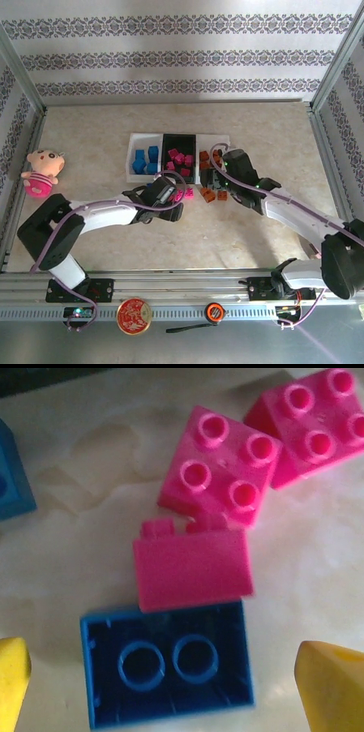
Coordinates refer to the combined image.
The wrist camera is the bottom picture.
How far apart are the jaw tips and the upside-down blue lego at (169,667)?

0.5 cm

